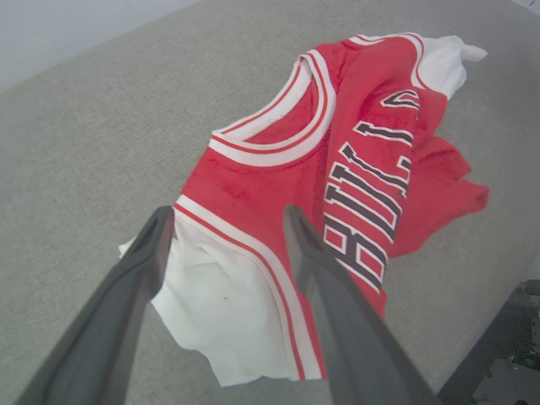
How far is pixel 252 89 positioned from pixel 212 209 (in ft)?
0.486

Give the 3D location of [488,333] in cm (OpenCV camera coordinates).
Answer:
(16.3, 9.8, 21.7)

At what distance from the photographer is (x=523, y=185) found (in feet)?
0.910

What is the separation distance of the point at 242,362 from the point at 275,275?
6.3 centimetres

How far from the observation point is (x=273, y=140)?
255mm

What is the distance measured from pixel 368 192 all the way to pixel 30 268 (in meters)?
0.259

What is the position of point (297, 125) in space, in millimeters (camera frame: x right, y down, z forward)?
(26, -73, 262)

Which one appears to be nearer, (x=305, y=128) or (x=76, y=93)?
(x=305, y=128)

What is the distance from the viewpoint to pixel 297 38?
33.4 centimetres

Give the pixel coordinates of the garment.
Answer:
(308, 169)

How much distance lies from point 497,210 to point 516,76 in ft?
0.669

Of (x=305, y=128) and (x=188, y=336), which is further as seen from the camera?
(x=305, y=128)

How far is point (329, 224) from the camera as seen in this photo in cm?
19.0

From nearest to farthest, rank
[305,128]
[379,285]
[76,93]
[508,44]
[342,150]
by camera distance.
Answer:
[379,285] < [342,150] < [305,128] < [76,93] < [508,44]

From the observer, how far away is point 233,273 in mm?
210

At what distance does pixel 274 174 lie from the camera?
0.239 metres

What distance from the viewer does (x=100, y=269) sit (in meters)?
0.198

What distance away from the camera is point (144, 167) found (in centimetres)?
23.8
